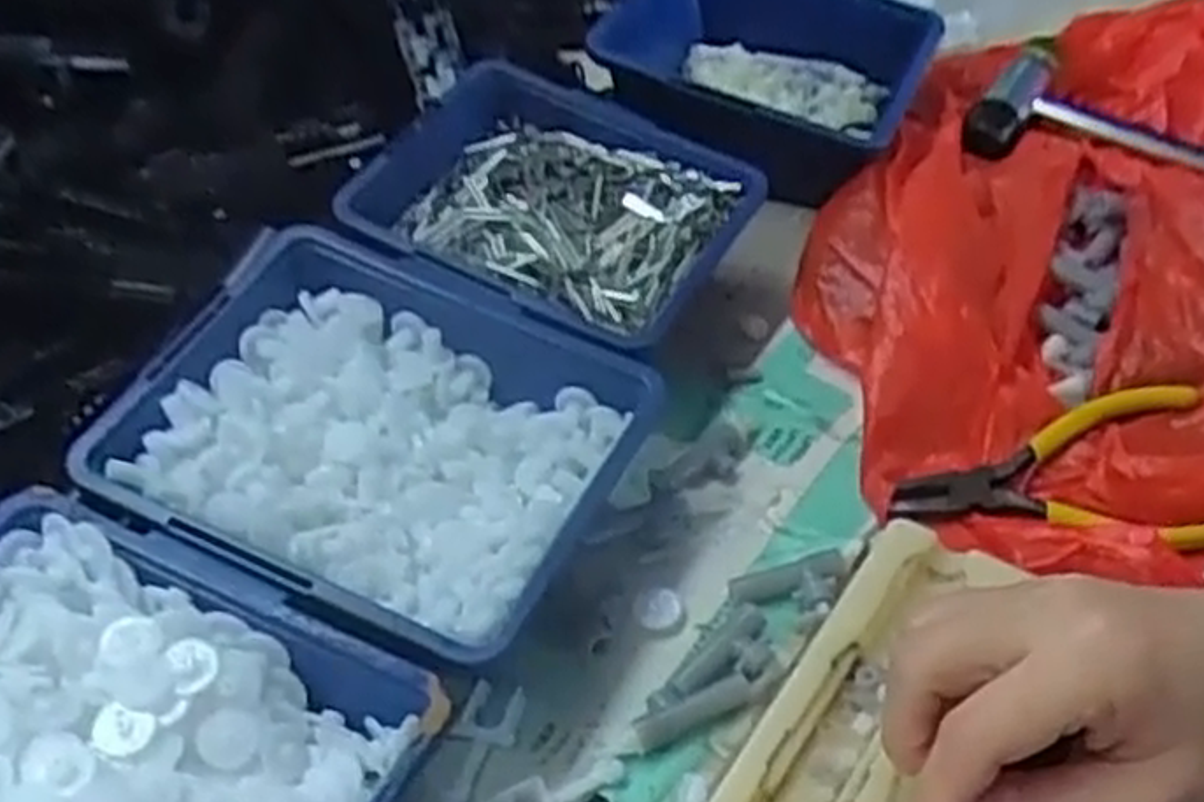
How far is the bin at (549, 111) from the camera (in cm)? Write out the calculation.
Opposite edges: (401, 135), (712, 275)
Physical span ≈ 12.6 cm
Apparent span = √((712 − 401)² + (275 − 135)²) = 341 px
Focal length ≈ 1270 px
Distance from the camera = focal length × physical span / apparent span = 1270 × 12.6 / 341 = 46.9 cm
